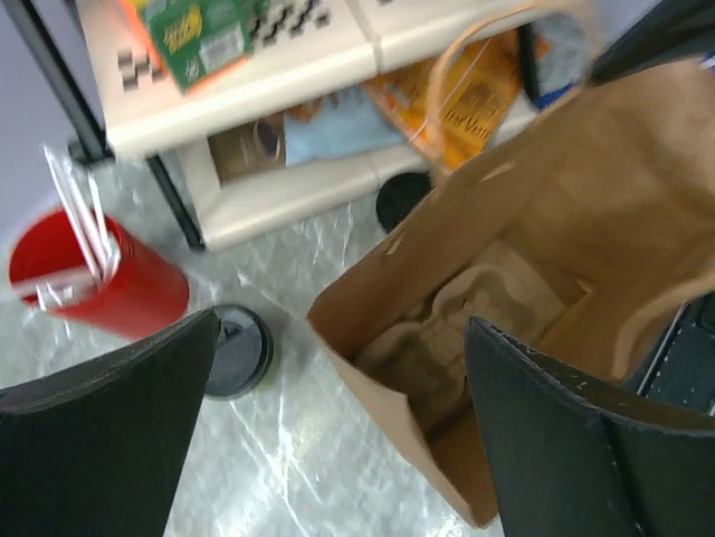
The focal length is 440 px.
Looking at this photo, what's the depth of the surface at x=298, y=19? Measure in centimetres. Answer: 37.8 cm.
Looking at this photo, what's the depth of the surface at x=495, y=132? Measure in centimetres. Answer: 55.9 cm.
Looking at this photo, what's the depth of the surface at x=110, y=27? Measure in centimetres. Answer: 38.3 cm.
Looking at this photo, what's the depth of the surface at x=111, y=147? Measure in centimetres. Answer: 34.7 cm.
